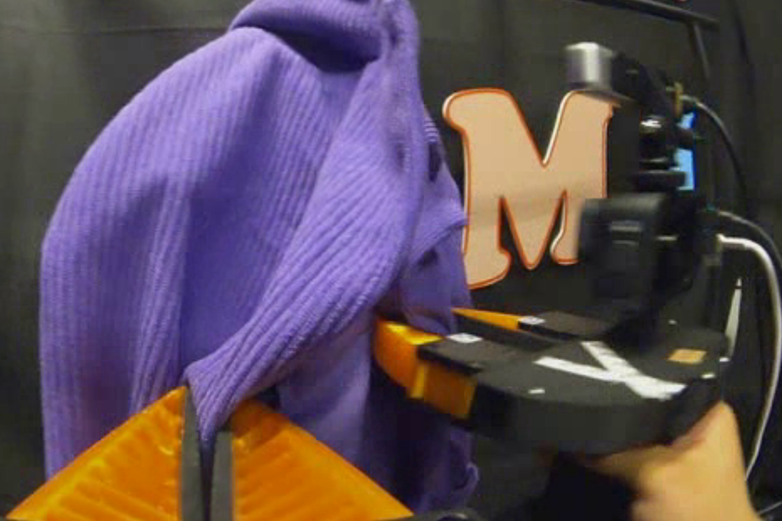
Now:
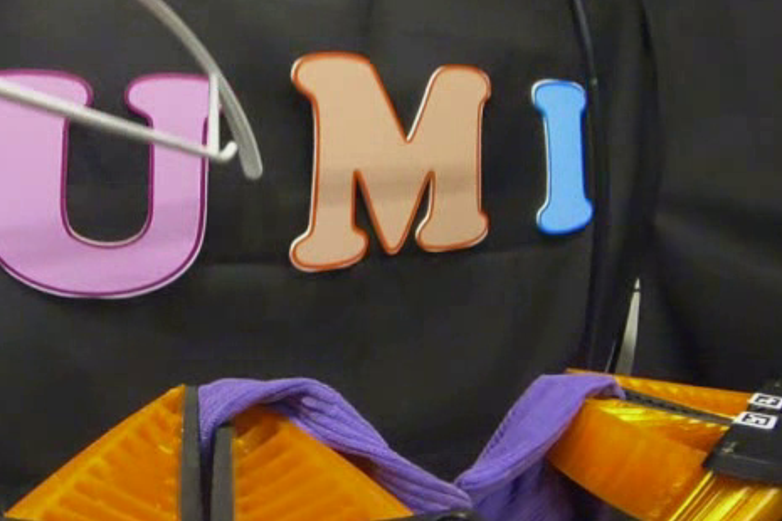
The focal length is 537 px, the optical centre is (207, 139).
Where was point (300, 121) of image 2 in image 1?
[453, 153]
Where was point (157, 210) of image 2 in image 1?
hidden
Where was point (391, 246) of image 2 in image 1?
[530, 262]
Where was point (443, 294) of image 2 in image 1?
[572, 304]
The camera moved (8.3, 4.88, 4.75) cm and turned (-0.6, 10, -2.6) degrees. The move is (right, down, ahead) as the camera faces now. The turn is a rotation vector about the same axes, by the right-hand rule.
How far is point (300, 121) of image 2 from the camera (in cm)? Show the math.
Same point in image 1: (453, 153)
Lens distortion: too large to triangulate
Estimated depth ~ 61.4 cm
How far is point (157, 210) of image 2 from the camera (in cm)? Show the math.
Same point in image 1: hidden, so can't triangulate
Estimated depth ~ 56.5 cm
